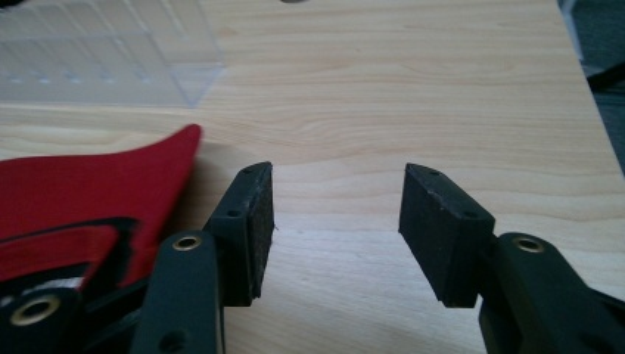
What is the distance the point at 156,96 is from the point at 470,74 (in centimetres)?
24.5

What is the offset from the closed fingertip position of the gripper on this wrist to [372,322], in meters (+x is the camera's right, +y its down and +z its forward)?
(0.017, 0.057, 0.026)

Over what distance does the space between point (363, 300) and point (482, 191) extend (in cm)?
8.7

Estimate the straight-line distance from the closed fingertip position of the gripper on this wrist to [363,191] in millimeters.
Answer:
73

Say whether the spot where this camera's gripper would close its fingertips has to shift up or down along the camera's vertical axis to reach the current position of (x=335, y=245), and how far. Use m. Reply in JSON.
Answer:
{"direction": "down", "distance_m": 0.029}

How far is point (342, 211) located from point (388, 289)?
48 mm

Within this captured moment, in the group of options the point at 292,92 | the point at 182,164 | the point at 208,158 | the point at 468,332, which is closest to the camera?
the point at 468,332

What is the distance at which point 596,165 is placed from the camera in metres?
0.17

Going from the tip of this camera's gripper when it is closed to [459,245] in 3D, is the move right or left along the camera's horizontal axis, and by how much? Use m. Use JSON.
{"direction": "right", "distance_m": 0.025}

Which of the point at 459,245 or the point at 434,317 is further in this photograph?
the point at 434,317

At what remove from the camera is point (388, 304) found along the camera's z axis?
5.59 inches

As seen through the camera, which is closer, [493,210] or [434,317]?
[434,317]

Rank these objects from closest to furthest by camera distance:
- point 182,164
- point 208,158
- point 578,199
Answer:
point 578,199 < point 182,164 < point 208,158

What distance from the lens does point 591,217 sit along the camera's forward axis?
0.501 feet

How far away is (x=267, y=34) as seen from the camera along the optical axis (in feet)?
1.06

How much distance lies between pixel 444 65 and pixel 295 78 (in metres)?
0.12

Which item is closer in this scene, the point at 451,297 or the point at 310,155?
the point at 451,297

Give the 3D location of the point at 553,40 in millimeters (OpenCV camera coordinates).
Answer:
(181, -102, 238)

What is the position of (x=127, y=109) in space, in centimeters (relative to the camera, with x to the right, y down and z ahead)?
(-16.1, -5.8, 27.9)

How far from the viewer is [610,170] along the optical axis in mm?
166

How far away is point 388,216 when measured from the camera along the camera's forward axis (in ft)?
0.56

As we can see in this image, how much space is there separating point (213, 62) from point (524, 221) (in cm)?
27.4

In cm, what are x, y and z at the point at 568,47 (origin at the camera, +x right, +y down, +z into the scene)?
(18.6, -9.3, 23.1)

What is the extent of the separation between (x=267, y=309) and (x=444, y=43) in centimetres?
23.9

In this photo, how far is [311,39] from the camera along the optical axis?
300 mm

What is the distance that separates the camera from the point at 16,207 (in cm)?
20.7

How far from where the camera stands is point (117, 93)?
273 mm
